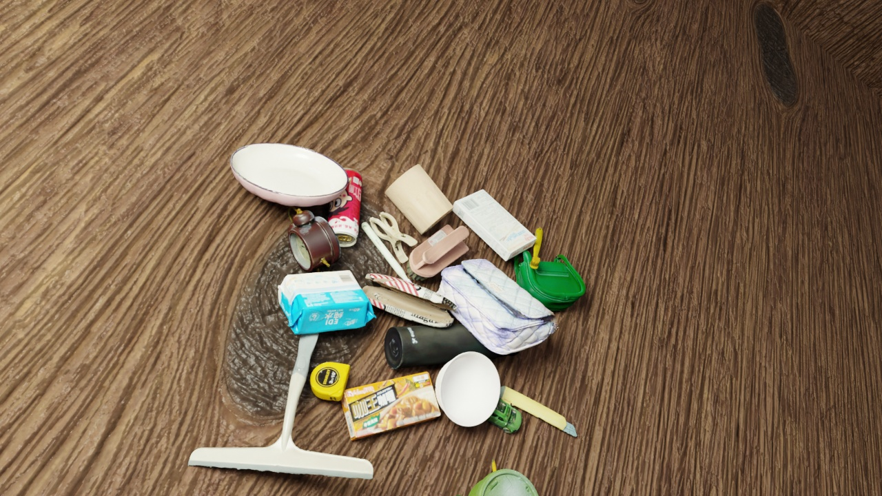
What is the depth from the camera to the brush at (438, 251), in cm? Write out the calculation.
Opposite edges: (411, 271), (468, 230)
True span across the line of sight ~ 12.5 cm
Span in the image = sqrt((468 - 411)**2 + (271 - 230)**2) = 70 px
Focal length ~ 630 px
Distance = focal length * true span / span in the image = 630 * 12.5 / 70 = 112.5 cm
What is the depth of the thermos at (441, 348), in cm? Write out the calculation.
Opposite edges: (387, 363), (500, 355)
True span across the line of sight ~ 19.5 cm
Span in the image = sqrt((500 - 387)**2 + (363 - 355)**2) = 113 px
Distance = focal length * true span / span in the image = 630 * 19.5 / 113 = 108.7 cm
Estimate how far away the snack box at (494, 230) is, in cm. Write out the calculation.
Opposite edges: (464, 197), (523, 251)
True span across the line of sight ~ 15.7 cm
Span in the image = sqrt((523 - 464)**2 + (251 - 197)**2) = 80 px
Distance = focal length * true span / span in the image = 630 * 15.7 / 80 = 123.6 cm
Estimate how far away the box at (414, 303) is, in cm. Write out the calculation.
Opposite edges: (364, 287), (454, 320)
True span across the line of sight ~ 16.2 cm
Span in the image = sqrt((454 - 364)**2 + (320 - 287)**2) = 96 px
Distance = focal length * true span / span in the image = 630 * 16.2 / 96 = 106.3 cm
